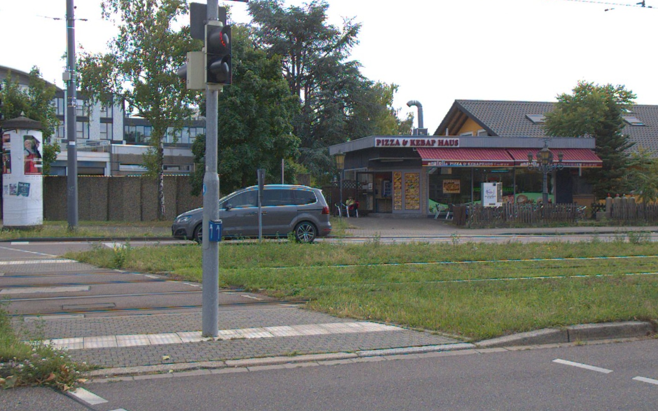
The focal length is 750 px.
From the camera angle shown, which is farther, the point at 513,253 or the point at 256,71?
the point at 256,71

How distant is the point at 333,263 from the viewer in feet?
50.9

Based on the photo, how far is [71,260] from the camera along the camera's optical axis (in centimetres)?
1613

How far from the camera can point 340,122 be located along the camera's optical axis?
2508 inches

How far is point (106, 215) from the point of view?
4026cm

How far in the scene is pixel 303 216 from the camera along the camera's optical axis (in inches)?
880

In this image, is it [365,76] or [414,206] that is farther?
[365,76]

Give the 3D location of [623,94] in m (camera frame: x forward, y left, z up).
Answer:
(39.56, -15.71, 5.66)

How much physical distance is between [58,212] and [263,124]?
50.6 ft

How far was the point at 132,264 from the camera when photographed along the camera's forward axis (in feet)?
48.9

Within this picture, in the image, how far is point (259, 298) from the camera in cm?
1047

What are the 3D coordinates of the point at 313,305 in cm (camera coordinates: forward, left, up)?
(945, 20, -120)

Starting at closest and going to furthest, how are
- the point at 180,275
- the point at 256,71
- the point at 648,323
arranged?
the point at 648,323
the point at 180,275
the point at 256,71

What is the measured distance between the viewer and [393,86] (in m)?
76.6

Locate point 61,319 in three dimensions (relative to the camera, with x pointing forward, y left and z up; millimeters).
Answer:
(8817, 3119, -1270)

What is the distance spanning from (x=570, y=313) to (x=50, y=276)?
9353 mm

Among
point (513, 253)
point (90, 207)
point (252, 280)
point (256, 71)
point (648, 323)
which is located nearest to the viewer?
point (648, 323)

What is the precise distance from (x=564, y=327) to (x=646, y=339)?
0.83 meters

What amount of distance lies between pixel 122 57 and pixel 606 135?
24.8 m

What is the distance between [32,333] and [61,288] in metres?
4.36

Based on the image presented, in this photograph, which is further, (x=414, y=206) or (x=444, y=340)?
(x=414, y=206)

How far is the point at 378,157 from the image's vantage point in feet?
125

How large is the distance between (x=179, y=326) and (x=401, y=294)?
3169 millimetres
